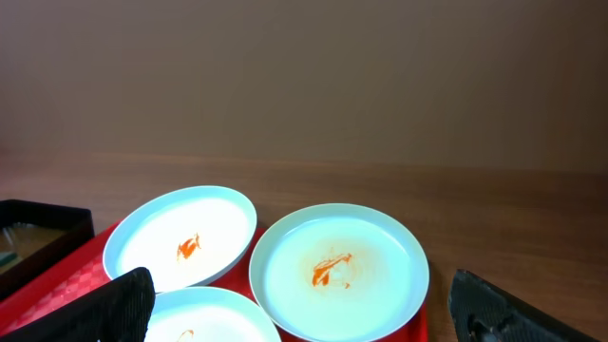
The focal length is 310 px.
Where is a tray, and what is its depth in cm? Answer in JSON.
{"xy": [74, 276], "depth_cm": 35.8}
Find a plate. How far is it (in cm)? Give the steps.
Position in the image: (338, 266)
Edges: (250, 272), (428, 272)
Size in pixels = 428 - 250 = 178 px
True size ≈ 18.1 cm
Distance = focal length × true size / size in pixels = 310 × 18.1 / 178 = 31.5 cm
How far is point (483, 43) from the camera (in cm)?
50.2
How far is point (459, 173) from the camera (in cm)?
56.8
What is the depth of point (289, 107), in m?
0.61
